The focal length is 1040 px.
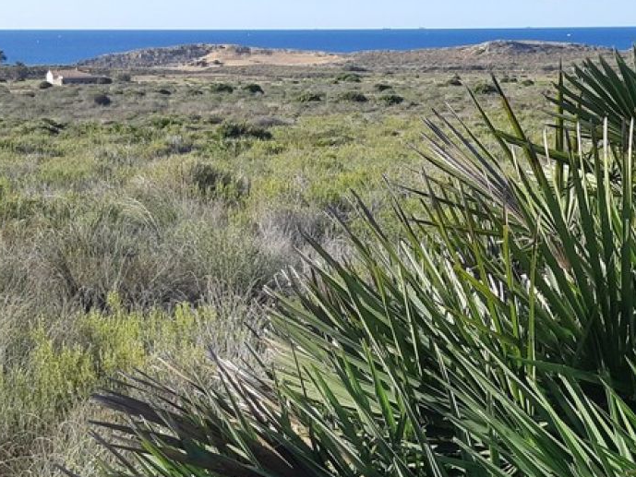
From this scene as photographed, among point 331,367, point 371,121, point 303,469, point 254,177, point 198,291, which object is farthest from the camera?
point 371,121

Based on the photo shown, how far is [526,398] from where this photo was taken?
214cm

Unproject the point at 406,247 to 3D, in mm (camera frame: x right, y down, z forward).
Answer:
(245, 25, 2867)

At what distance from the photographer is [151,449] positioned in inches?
88.8

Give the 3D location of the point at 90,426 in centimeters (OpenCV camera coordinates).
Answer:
(-92, 77, 430)

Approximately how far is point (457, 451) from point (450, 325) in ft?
0.94

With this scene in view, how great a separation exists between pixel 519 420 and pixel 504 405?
52 millimetres

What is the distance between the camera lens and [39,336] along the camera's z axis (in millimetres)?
5863

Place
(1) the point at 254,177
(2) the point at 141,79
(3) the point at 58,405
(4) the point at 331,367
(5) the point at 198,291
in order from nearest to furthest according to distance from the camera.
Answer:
(4) the point at 331,367
(3) the point at 58,405
(5) the point at 198,291
(1) the point at 254,177
(2) the point at 141,79

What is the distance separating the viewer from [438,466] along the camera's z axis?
6.84 ft

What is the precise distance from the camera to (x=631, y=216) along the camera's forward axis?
246 centimetres

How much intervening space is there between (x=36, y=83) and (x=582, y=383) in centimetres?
6288

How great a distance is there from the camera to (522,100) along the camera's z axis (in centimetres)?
3193

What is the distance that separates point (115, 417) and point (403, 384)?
102 inches

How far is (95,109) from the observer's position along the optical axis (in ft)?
127

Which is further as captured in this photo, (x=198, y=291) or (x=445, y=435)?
(x=198, y=291)

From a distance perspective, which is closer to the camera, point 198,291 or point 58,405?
point 58,405

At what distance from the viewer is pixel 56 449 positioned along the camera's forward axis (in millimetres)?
4502

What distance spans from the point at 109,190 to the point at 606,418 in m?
10.5

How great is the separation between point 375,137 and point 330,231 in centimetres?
1311

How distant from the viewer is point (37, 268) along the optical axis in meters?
7.75

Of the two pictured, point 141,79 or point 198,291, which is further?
point 141,79

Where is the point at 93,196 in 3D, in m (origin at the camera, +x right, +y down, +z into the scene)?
(-2.44, -0.46, 11.49)
